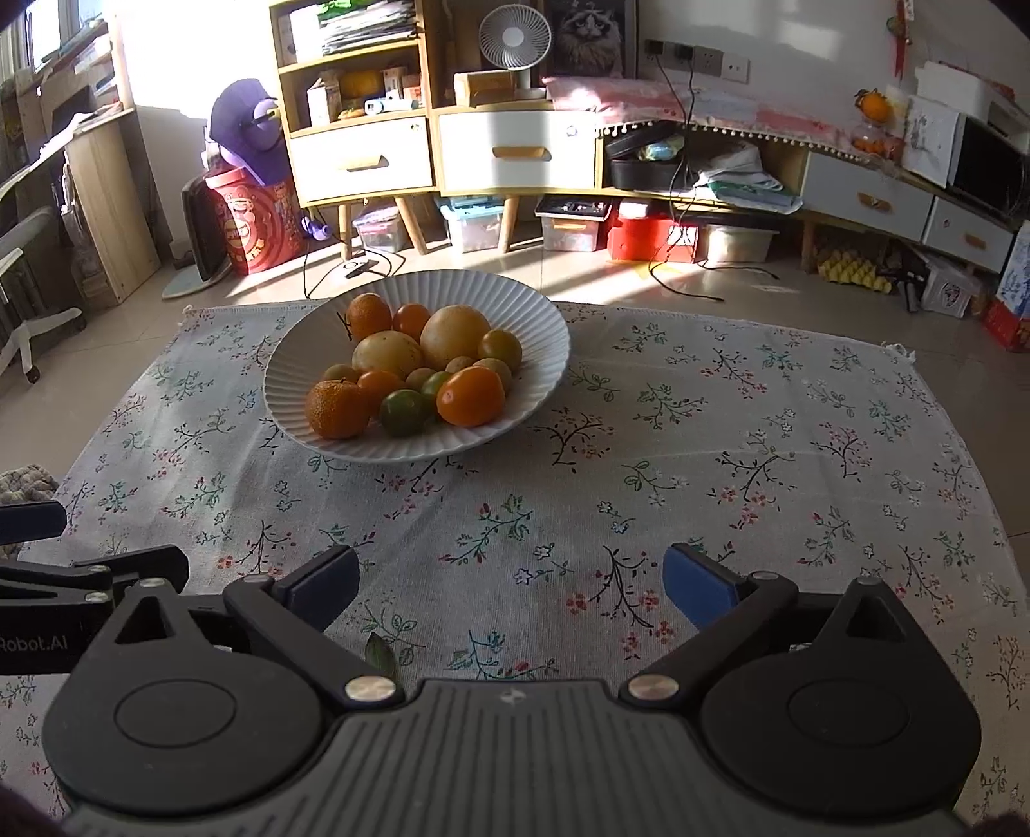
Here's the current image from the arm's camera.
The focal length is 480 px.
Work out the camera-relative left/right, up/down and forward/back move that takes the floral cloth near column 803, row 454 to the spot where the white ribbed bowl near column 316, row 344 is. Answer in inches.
Left: 13.5 inches / up: 3.2 inches / forward: 2.2 inches
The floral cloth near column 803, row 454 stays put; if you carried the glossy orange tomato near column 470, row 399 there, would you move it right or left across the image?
Right
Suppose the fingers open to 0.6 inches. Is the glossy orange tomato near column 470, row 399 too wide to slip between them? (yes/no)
Yes
